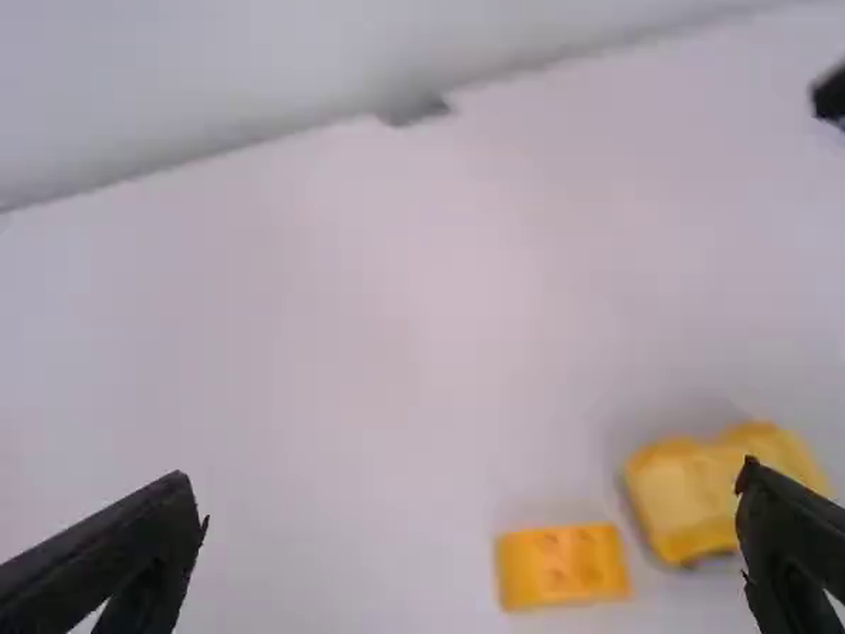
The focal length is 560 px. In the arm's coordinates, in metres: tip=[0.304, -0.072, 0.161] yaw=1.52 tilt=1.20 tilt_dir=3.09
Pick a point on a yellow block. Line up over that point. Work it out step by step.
Yellow block: pixel (572, 563)
Where the gripper would land: below the image
Offset right in the image ≈ 0.049 m
Offset up in the image ≈ 0.044 m
Image right, in the arm's axes = (cos(yaw), sin(yaw)) = (cos(1.52), sin(1.52)) = (0.051, 0.999)
Image up, in the arm's axes = (-sin(yaw), cos(yaw)) = (-0.999, 0.051)
Move = offset right · image right + offset up · image up = 0.049 · (0.051, 0.999) + 0.044 · (-0.999, 0.051) = (-0.041, 0.051) m
Goal = tip + move = (0.304, -0.072) + (-0.041, 0.051) = (0.263, -0.021) m
Distance to move = √((-0.041)² + 0.051²) = 0.065 m
Lined up to begin with (within 0.02 m)? 0.065 ≥ 0.02, so no
